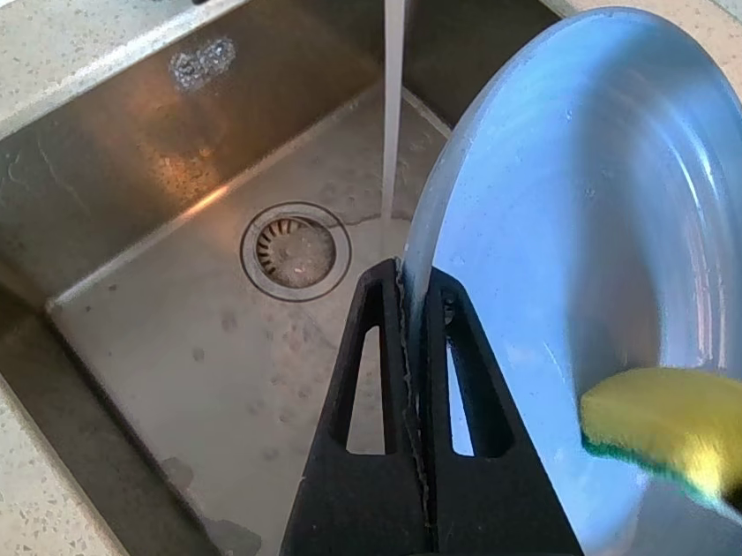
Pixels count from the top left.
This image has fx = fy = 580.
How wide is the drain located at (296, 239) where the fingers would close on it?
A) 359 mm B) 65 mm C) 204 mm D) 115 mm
D
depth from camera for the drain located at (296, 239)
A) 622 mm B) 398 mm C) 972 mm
A
